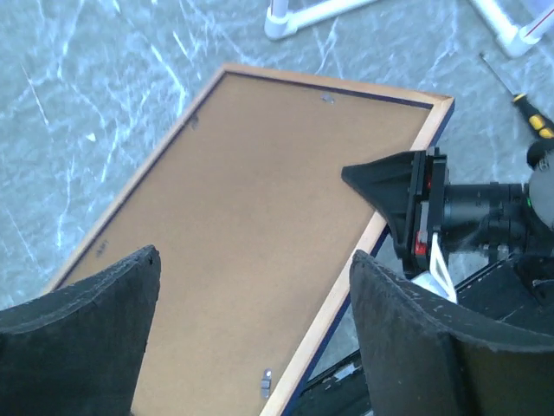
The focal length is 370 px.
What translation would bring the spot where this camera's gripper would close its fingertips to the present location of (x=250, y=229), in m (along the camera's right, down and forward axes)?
(-0.019, 0.004, 0.243)

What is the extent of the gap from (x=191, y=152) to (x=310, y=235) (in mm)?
220

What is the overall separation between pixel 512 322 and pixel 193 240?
0.45m

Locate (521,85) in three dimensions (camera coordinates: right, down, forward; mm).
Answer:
(416, -208, 637)

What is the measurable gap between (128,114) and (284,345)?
0.40 meters

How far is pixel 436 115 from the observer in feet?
1.22

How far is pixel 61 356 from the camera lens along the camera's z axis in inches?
3.02

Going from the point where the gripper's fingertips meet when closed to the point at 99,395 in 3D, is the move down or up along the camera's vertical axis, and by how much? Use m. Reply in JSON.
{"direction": "down", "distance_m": 0.030}

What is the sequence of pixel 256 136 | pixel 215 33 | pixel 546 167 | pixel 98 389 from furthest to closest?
pixel 215 33 → pixel 256 136 → pixel 546 167 → pixel 98 389

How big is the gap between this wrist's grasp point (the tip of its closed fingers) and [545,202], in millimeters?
175

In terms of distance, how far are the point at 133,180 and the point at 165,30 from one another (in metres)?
0.26

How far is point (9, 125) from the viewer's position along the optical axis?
20.18 inches

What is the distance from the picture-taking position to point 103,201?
19.76 inches

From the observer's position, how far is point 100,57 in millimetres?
555

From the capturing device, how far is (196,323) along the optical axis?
357 millimetres

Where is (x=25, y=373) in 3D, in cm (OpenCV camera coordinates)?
(-4.5, 3.0, 6.5)

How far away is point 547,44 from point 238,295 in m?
0.71

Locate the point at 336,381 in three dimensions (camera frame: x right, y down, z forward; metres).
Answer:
(0.076, 0.224, 0.480)

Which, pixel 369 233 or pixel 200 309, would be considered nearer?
pixel 369 233

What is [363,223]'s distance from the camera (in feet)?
1.14

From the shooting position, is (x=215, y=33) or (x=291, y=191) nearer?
(x=291, y=191)

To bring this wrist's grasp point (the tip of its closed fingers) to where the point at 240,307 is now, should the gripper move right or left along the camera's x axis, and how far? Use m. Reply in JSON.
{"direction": "left", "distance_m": 0.026}

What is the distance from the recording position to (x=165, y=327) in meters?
0.37

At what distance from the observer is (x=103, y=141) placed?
0.52 metres

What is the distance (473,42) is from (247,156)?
47.8cm

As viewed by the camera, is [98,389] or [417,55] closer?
[98,389]

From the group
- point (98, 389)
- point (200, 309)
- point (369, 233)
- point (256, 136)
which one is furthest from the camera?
point (256, 136)
